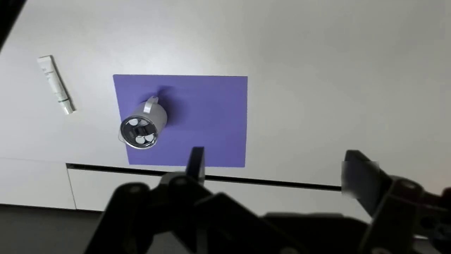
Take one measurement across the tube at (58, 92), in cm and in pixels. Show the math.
Actual size ≈ 14.2 cm
Endpoints: (43, 56), (68, 113)
Apparent size = √((68 − 43)² + (113 − 56)²) = 62 px
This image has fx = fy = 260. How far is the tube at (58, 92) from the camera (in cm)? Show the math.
Distance from the camera = focal length × actual size ÷ apparent size = 260 × 14.2 ÷ 62 = 59.5 cm
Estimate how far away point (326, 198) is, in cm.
76.6
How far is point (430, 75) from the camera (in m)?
0.603
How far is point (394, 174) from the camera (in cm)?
72.4
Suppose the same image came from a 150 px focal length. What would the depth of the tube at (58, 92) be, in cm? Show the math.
Distance from the camera = focal length × actual size ÷ apparent size = 150 × 14.2 ÷ 62 = 34.4 cm
